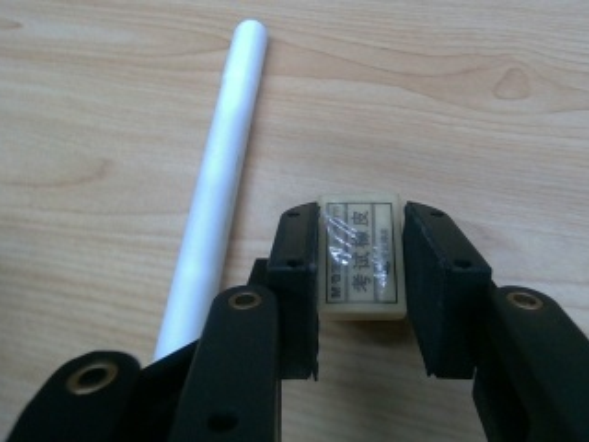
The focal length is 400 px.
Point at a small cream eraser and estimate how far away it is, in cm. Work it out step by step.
Pixel: (361, 291)
Opposite edges: (362, 196), (362, 319)
Size in the image = 319 − 196 = 123 px
True size ≈ 2.9 cm
Distance = focal length × true size ÷ size in the image = 400 × 2.9 ÷ 123 = 9.4 cm
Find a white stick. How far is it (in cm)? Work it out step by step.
Pixel: (207, 234)
Opposite edges: (197, 187), (234, 196)
Size in the image = √((234 − 197)² + (196 − 187)²) = 38 px
True size ≈ 1.1 cm
Distance = focal length × true size ÷ size in the image = 400 × 1.1 ÷ 38 = 11.6 cm
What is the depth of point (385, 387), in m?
0.102
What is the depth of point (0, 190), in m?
0.137
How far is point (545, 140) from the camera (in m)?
0.127
